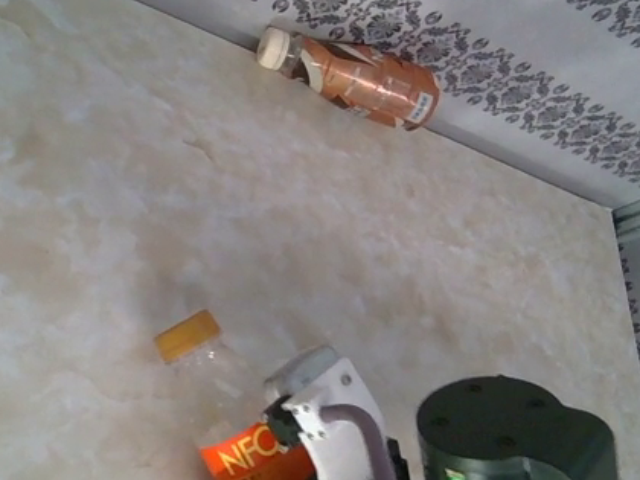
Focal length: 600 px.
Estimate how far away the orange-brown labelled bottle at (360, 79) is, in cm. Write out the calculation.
Real span ≈ 16.8 cm
Edges: (259, 42), (435, 107)
Span in pixels = √((435 − 259)² + (107 − 42)²) = 188 px
Distance = focal length × real span / span in pixels = 600 × 16.8 / 188 = 53.6 cm
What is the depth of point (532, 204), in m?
0.688
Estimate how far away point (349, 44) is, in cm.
52.5
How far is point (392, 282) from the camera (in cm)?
53.4
